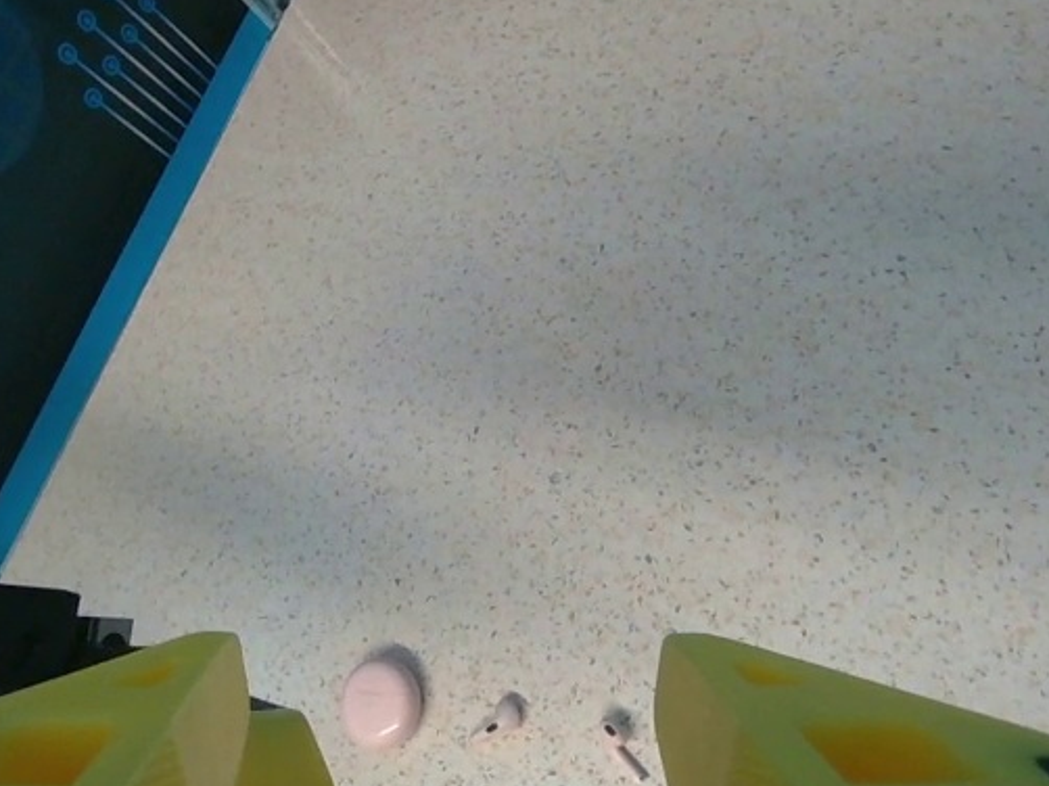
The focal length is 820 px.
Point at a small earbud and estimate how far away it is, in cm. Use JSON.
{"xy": [510, 707], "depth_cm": 42.9}
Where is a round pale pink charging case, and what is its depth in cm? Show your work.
Pixel: (381, 695)
Endpoints: (381, 659), (381, 747)
Size in the image = 747 − 659 = 88 px
Physical size ≈ 4.7 cm
Depth = focal length × physical size ÷ size in the image = 820 × 4.7 ÷ 88 = 43.8 cm
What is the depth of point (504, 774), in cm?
42.6
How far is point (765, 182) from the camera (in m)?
0.485
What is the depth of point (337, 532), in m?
0.540
